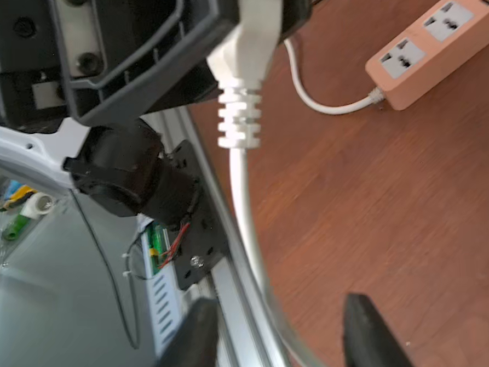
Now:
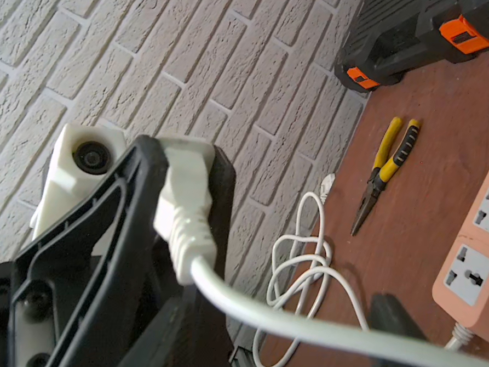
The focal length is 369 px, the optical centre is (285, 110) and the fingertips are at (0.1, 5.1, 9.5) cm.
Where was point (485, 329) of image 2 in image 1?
[395, 96]
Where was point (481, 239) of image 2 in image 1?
[422, 37]
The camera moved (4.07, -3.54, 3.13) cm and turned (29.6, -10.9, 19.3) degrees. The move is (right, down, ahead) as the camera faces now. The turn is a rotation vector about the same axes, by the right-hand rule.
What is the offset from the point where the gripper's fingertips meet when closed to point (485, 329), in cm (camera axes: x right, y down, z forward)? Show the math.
Same point in image 1: (395, 96)
Lens distortion: small, but non-square pixels can throw off triangulation
Depth by eye ≈ 25.1 cm
Right of the camera ≈ 13.7 cm
Down from the camera ≈ 13.9 cm
Offset = (right, down, depth) - fingertips = (13.7, 13.9, 25.1) - (0.1, 5.1, 9.5) = (13.6, 8.8, 15.6) cm
If I closed now, would that point be between the fingertips? no
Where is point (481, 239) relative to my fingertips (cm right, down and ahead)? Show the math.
Same point in image 1: (422, 37)
Lens distortion: small, but non-square pixels can throw off triangulation
Depth by eye ≈ 27.8 cm
Right of the camera ≈ 14.8 cm
Down from the camera ≈ 9.1 cm
Offset = (right, down, depth) - fingertips = (14.8, 9.1, 27.8) - (0.1, 5.1, 9.5) = (14.7, 4.0, 18.3) cm
If I closed now, would that point be between the fingertips? no
